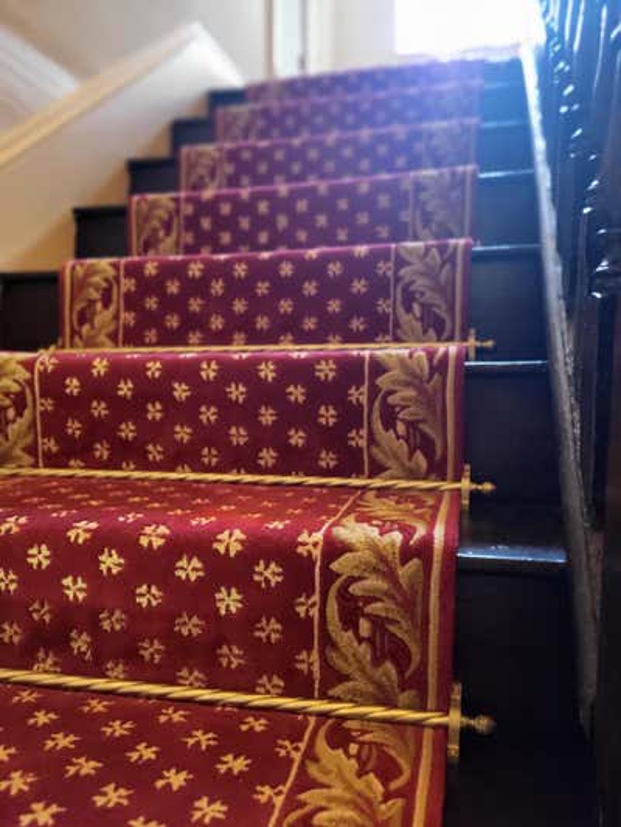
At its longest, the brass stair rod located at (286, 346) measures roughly 0.76 meters.
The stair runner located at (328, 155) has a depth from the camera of 2.28 meters.
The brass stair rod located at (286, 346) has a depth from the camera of 1.67 meters.
